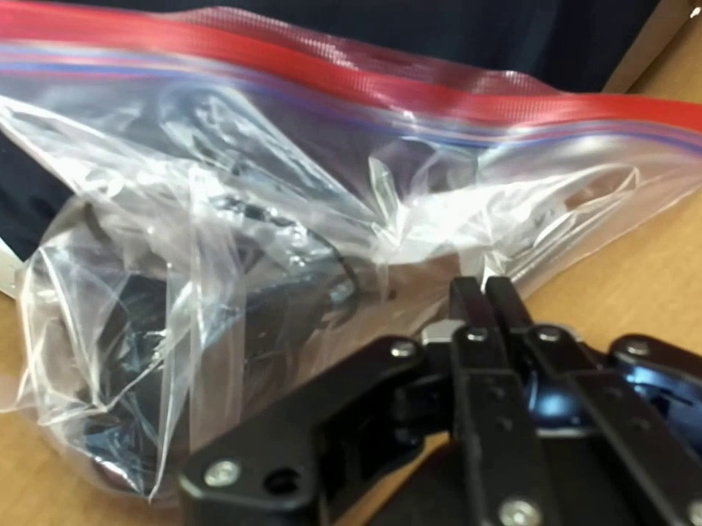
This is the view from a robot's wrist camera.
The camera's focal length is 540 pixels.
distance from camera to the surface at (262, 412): 0.101 metres
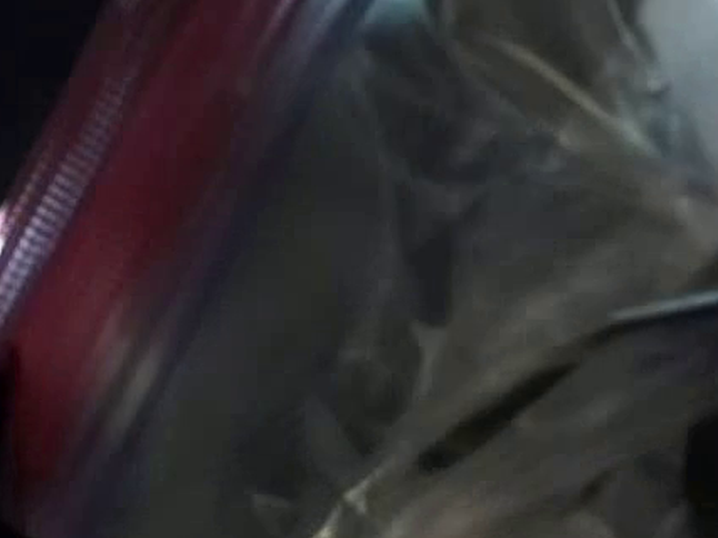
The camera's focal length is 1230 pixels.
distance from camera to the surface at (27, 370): 0.143 metres
